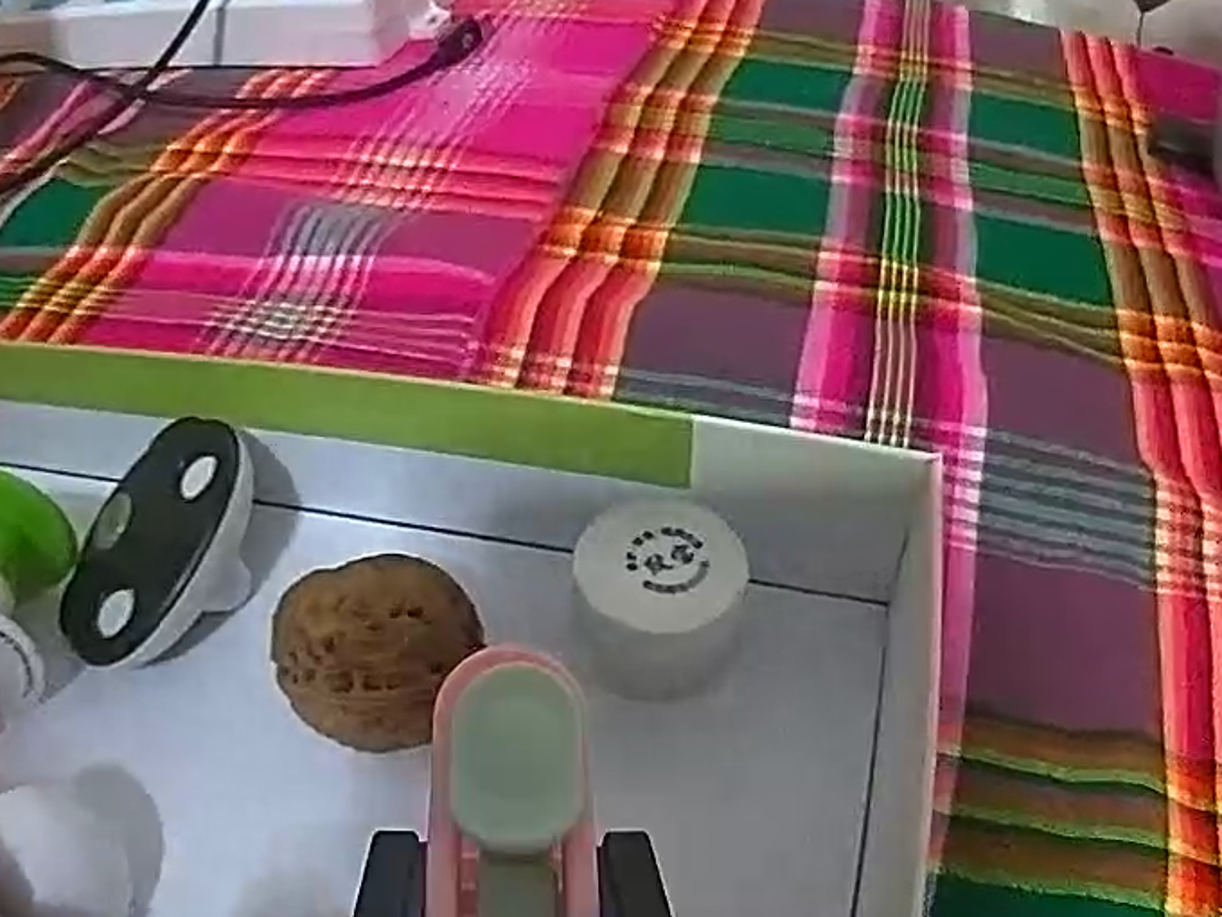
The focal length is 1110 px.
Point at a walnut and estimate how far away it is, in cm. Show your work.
Position in the image: (371, 637)
Endpoints: (318, 732), (418, 559)
Apparent size = √((418 - 318)² + (732 - 559)²) = 200 px
True size ≈ 2.9 cm
Depth = focal length · true size / apparent size = 1110 · 2.9 / 200 = 16.1 cm
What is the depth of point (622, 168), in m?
0.280
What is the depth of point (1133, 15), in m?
0.356
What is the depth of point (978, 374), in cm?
21.6
